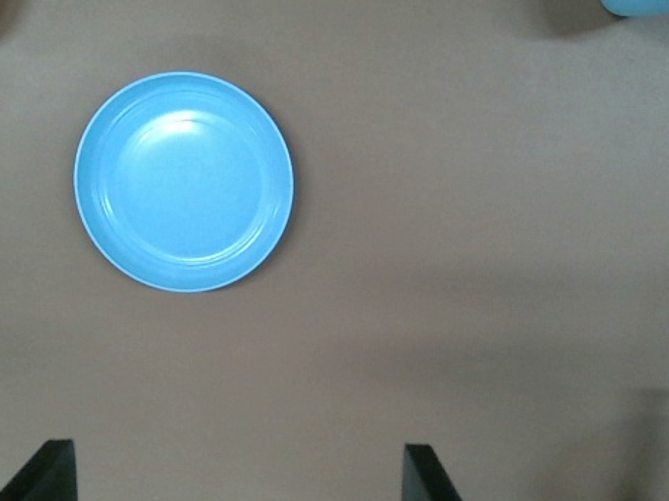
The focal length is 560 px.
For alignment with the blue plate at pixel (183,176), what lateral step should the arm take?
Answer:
0.077 meters left.
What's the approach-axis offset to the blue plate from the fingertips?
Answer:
0.371 meters more.
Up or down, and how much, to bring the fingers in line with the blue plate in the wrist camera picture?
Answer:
That's 0.090 meters up, gripper frame.
